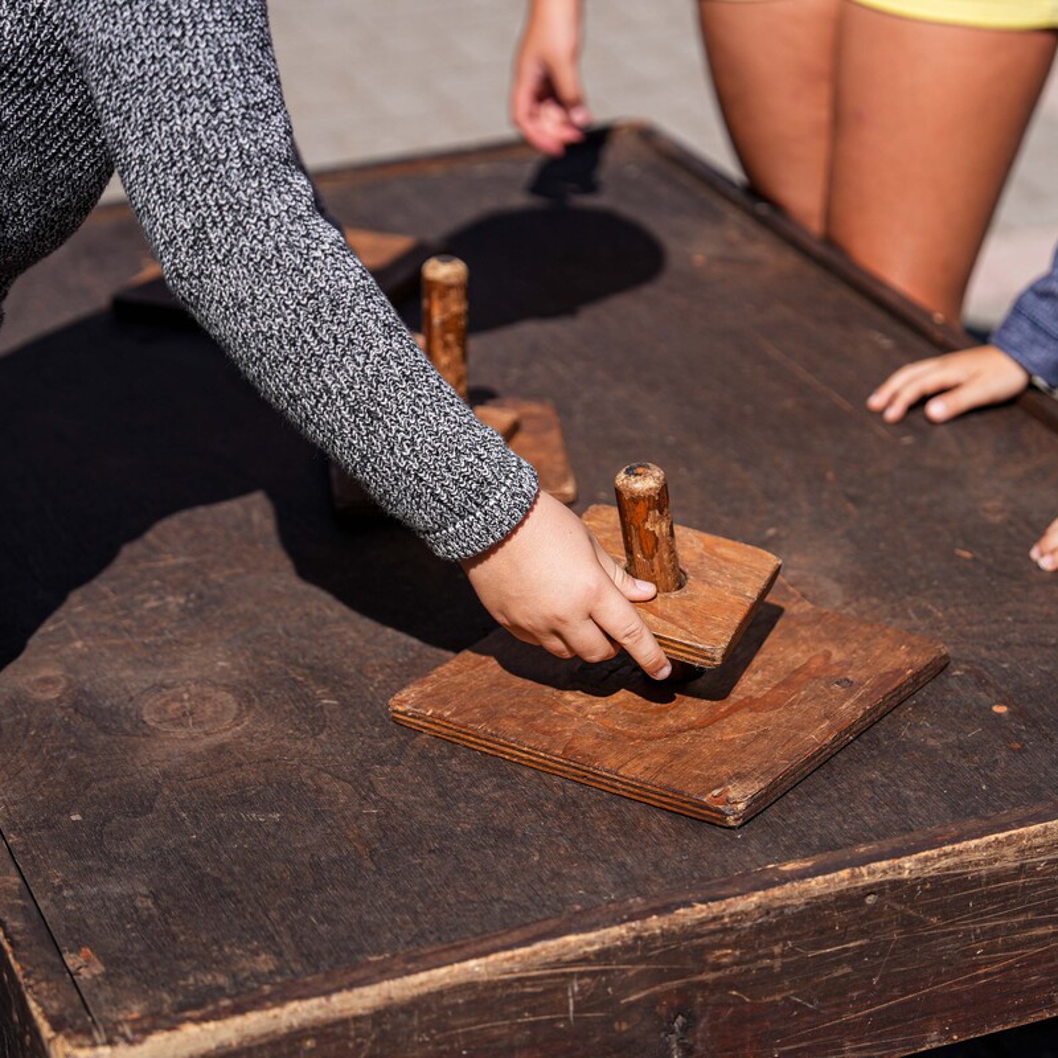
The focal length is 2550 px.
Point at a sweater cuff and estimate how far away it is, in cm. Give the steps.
Position in the image: (488, 517)
Endpoints: (439, 556), (536, 479)
Span in pixels = sqrt((536 - 439)**2 + (556 - 479)**2) = 124 px
Physical span ~ 5.2 cm
Depth = focal length * physical span / span in pixels = 2550 * 5.2 / 124 = 106.9 cm
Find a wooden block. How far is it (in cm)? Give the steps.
Position in the image: (680, 722)
Endpoints: (400, 722), (942, 665)
Span in pixels = sqrt((942 - 400)**2 + (722 - 665)**2) = 545 px
Physical span ~ 24.8 cm
Depth = focal length * physical span / span in pixels = 2550 * 24.8 / 545 = 116.0 cm
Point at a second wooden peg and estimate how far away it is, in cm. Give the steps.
Position in the image: (446, 318)
Endpoints: (441, 254), (462, 398)
Span in pixels = sqrt((462 - 441)**2 + (398 - 254)**2) = 146 px
Physical span ~ 7.8 cm
Depth = focal length * physical span / span in pixels = 2550 * 7.8 / 146 = 136.2 cm
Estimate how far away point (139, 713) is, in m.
1.185
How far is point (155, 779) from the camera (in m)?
1.137
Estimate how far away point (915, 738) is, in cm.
115.6
